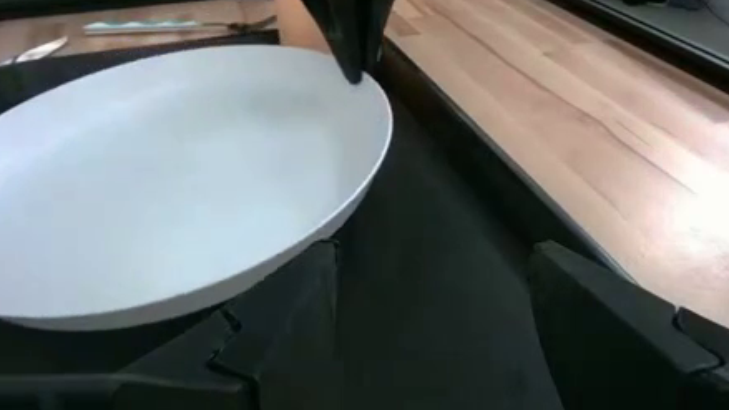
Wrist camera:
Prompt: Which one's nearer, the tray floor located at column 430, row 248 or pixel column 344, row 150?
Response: The tray floor located at column 430, row 248.

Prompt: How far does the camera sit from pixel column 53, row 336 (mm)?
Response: 249 millimetres.

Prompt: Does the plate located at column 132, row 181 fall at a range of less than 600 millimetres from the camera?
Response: Yes.

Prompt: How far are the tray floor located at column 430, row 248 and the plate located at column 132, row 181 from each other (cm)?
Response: 19 centimetres.

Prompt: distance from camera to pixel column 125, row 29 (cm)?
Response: 57 centimetres.

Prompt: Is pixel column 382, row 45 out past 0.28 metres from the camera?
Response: Yes.

